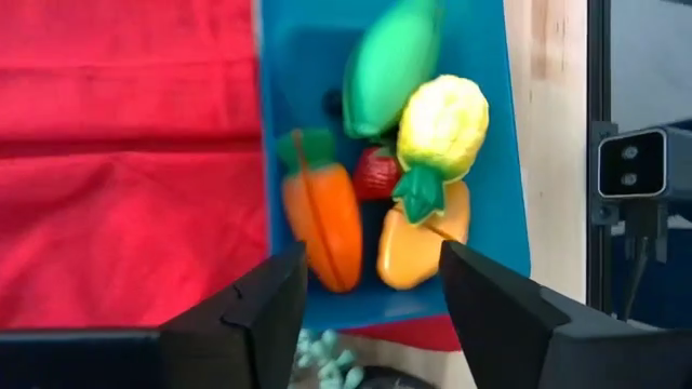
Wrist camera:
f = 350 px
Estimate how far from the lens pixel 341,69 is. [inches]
I'd say 9.1 in.
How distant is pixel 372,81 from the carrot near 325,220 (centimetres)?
Looks like 8.3 cm.
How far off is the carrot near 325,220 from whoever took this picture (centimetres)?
About 18.2 cm from the camera.
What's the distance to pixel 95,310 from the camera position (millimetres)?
190 mm.
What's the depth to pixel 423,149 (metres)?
Estimated at 0.177 m.
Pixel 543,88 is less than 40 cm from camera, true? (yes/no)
Yes
